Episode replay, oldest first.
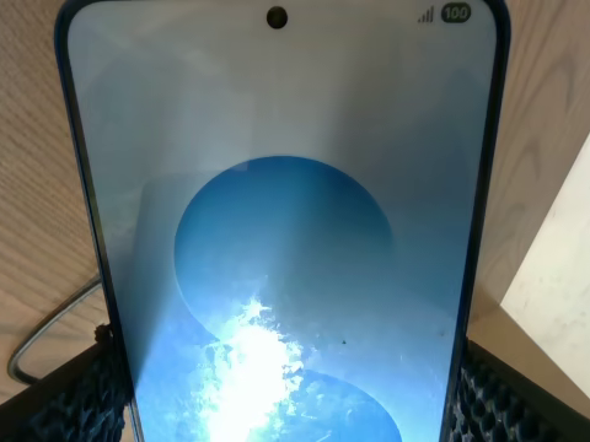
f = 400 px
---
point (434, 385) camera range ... 88 mm
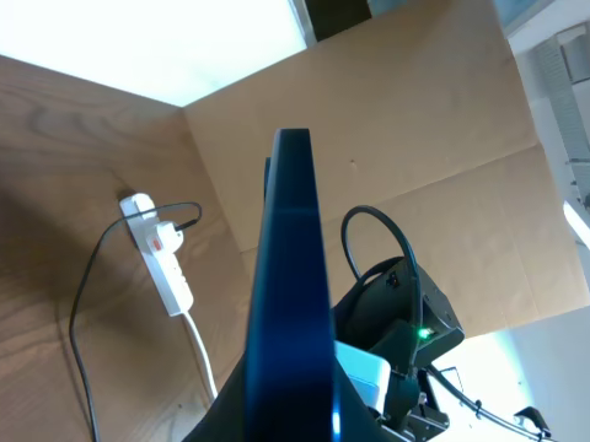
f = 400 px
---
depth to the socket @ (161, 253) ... 620 mm
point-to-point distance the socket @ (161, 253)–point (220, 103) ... 519 mm
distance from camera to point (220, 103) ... 1006 mm
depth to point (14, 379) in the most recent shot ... 366 mm
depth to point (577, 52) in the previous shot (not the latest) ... 326 mm
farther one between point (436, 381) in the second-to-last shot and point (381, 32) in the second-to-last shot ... point (436, 381) in the second-to-last shot
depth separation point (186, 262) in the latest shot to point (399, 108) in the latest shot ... 157 mm
